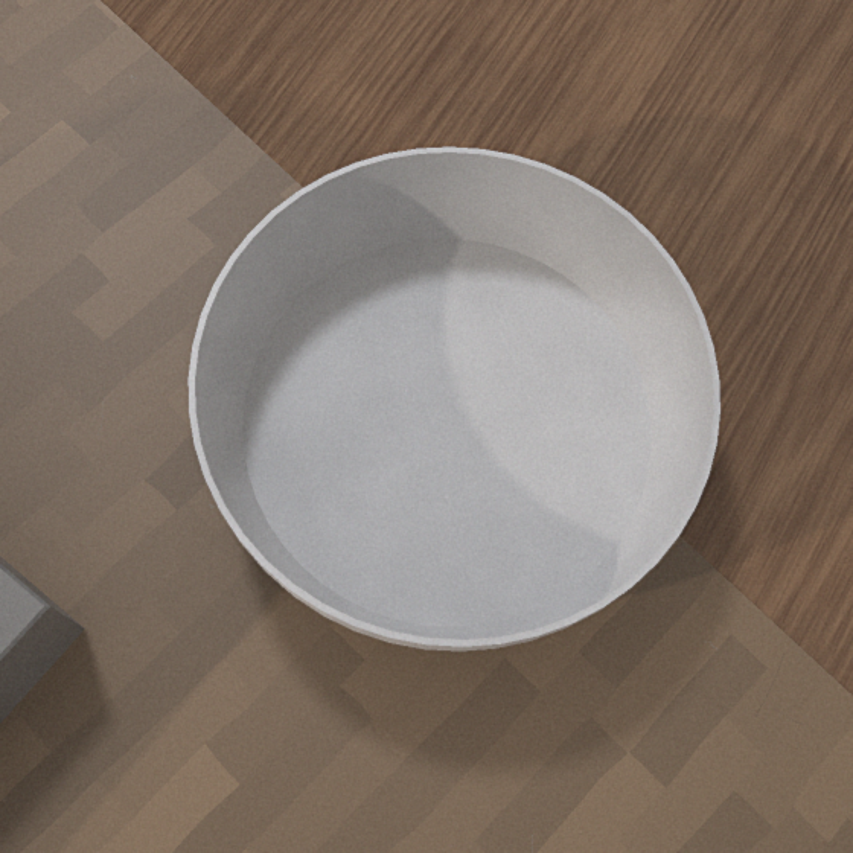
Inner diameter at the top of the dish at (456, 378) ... 126 mm
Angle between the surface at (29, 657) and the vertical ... 0°
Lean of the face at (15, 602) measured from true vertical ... 90°
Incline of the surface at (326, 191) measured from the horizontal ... 87°
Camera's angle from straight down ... 19°
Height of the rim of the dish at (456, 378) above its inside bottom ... 32 mm
